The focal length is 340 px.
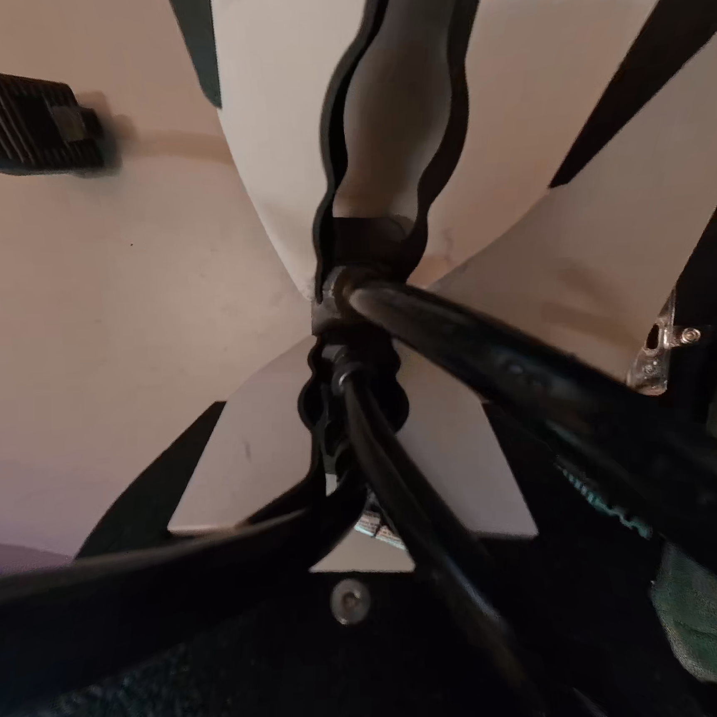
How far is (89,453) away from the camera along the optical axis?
188mm

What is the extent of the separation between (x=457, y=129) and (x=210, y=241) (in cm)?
12.1

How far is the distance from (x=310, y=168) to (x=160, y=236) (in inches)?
4.42

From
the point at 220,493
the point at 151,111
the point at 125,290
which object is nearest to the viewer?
the point at 220,493

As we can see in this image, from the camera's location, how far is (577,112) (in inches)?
2.55

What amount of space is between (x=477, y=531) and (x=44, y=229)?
0.21m

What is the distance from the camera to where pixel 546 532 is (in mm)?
62

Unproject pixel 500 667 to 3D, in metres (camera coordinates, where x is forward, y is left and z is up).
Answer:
(0.042, -0.018, -0.040)

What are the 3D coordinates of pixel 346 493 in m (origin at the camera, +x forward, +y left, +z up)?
(0.072, 0.003, -0.030)

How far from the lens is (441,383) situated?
0.335 ft

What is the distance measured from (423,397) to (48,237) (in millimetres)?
184

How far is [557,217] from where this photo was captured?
0.510 ft

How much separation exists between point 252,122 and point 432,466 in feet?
0.28

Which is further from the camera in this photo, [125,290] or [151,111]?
[125,290]

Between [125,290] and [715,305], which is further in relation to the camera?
[715,305]

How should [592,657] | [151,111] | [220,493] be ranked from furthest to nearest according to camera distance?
[151,111], [220,493], [592,657]

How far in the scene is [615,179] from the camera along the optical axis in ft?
0.49

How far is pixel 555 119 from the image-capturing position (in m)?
0.07

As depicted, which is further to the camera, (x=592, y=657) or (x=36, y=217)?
(x=36, y=217)

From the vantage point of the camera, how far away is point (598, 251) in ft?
0.53

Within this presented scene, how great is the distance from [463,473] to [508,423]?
2.3cm

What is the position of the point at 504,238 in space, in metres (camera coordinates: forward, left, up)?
(0.158, -0.067, 0.054)

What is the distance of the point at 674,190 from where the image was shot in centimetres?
15.3
